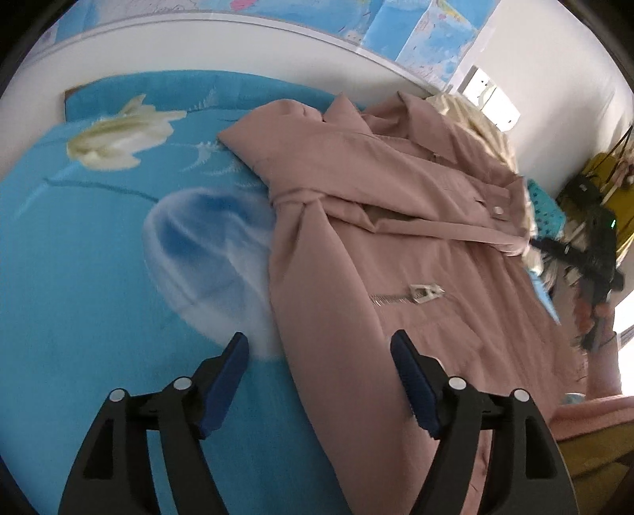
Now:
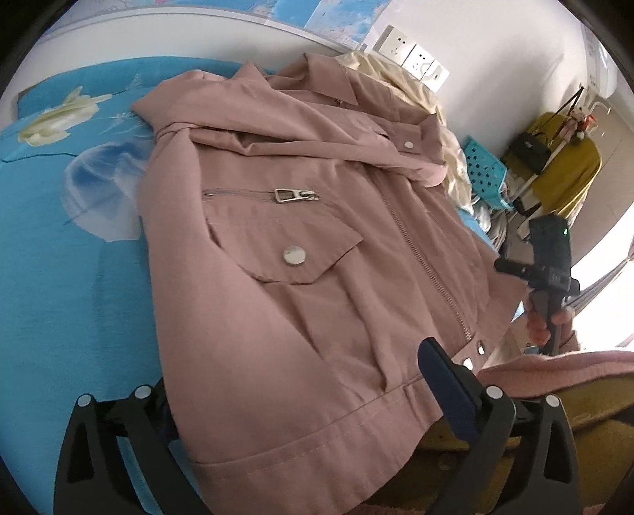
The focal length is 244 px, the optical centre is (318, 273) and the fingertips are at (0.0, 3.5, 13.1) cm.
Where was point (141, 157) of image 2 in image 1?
[255, 223]
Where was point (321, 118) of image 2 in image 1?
[439, 189]
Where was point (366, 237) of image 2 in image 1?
[482, 338]
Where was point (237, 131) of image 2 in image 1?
[365, 203]
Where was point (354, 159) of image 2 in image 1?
[465, 239]
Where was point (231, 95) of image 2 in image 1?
[357, 156]
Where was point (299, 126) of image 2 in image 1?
[421, 200]
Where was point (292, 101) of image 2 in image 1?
[413, 167]
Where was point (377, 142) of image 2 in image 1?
[481, 216]
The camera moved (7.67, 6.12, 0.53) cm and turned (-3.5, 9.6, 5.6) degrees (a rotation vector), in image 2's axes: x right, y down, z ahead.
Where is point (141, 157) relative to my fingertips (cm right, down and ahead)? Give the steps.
In image 1: (255, 223)
Lens distortion: too large to triangulate
Depth ≈ 15.6 cm
Right of the camera ≈ -15.7 cm
Down from the camera ≈ -10.3 cm
Offset = (right, down, depth) - fingertips = (-15.7, -10.3, 15.6) - (0.0, 3.5, 13.1) = (-15.7, -13.8, 2.5) cm
If I closed now, would that point be between the fingertips? no
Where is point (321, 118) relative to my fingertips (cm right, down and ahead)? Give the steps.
In image 1: (439, 189)
Lens distortion: too large to triangulate
Depth ≈ 23.1 cm
Right of the camera ≈ 0.4 cm
Down from the camera ≈ -17.2 cm
Offset = (right, down, depth) - fingertips = (0.4, -17.2, 23.1) - (0.0, 3.5, 13.1) = (0.4, -20.7, 10.0) cm
If I closed now, would that point be between the fingertips? no
